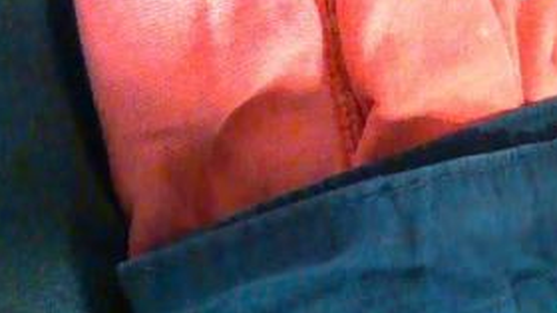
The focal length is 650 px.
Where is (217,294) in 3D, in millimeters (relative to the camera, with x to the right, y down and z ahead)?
(-10, 23, 112)

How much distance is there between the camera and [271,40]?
0.129 m

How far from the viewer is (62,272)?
11.8cm

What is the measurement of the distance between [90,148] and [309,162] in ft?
0.132

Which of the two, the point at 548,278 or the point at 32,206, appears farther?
the point at 548,278

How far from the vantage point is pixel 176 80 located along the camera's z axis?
0.122 metres

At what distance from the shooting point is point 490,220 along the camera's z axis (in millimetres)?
131

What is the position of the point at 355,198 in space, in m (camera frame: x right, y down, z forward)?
(0.014, 0.008, 0.118)

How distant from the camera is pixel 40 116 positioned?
120mm

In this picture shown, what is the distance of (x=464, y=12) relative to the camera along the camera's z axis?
14.1cm

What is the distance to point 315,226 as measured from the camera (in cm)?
11.5

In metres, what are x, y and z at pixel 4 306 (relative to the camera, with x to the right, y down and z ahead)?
(-0.045, 0.025, 0.114)

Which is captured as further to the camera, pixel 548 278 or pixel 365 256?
pixel 548 278

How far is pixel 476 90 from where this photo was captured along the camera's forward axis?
0.464 ft

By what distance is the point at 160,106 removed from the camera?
0.121 meters

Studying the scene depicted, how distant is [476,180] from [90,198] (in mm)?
75

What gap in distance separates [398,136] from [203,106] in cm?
4.0

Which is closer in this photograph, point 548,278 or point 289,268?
point 289,268

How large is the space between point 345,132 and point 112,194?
0.152ft

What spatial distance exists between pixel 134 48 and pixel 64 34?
0.014m
